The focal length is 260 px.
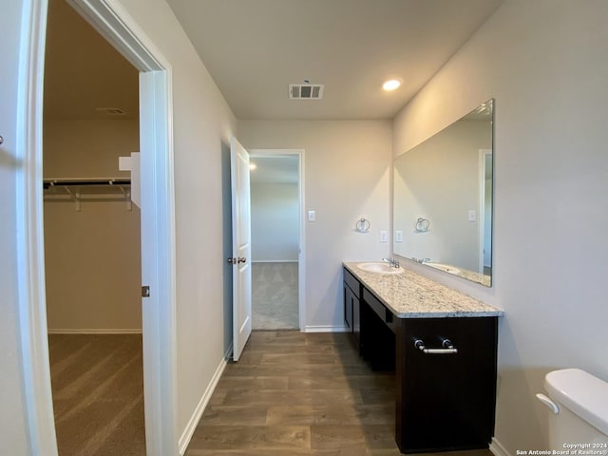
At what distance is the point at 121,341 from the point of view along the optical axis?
2.79m

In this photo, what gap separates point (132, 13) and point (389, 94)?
6.40 ft

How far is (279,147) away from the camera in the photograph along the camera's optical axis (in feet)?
9.62

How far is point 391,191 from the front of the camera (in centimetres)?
295

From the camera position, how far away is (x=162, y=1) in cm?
130

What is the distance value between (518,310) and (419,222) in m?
1.19

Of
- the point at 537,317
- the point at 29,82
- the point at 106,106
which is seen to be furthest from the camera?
the point at 106,106

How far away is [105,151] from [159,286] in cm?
242

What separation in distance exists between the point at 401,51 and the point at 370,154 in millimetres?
1275

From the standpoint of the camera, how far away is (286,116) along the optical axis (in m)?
2.83

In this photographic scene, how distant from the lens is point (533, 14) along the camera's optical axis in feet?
3.92

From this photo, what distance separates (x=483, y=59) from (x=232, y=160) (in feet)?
6.17

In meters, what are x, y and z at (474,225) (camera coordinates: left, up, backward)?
(-1.09, 0.02, -1.68)

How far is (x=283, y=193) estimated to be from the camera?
747 cm

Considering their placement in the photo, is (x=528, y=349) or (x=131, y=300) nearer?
(x=528, y=349)

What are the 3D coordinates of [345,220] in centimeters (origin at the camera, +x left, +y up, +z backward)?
(-47, 8, -298)

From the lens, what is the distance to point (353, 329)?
252 cm

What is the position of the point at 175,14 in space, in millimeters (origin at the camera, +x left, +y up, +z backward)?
(695, 1151, -1419)

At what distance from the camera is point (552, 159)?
1122mm

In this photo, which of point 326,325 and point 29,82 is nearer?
point 29,82

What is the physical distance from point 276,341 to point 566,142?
2674mm

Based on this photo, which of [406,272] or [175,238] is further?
[406,272]

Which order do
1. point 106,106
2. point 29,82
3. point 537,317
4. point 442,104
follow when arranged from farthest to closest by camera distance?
point 106,106 > point 442,104 > point 537,317 > point 29,82
